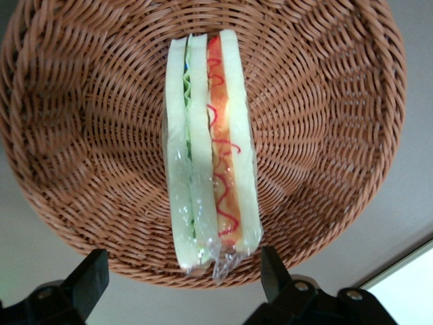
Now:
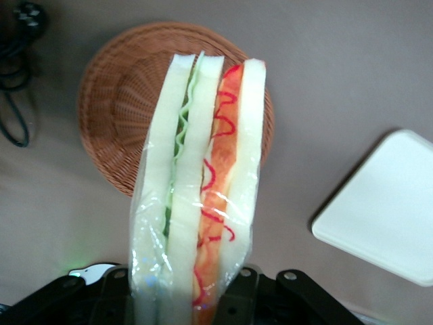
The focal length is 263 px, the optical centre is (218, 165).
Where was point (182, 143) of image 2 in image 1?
moved
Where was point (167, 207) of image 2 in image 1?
moved
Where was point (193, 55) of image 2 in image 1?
moved
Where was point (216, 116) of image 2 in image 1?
moved
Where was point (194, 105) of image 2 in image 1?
moved
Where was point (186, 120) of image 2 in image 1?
moved
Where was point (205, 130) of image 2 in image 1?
moved
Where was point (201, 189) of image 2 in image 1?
moved
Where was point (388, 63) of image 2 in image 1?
out of view
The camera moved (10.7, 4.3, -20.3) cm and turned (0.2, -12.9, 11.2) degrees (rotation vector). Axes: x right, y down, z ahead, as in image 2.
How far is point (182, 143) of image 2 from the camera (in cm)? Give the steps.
In image 1: it moved, so can't triangulate
Depth by eye: about 12.3 cm
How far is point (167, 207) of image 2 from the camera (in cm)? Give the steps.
In image 1: it moved, so can't triangulate
Depth by eye: about 11.4 cm
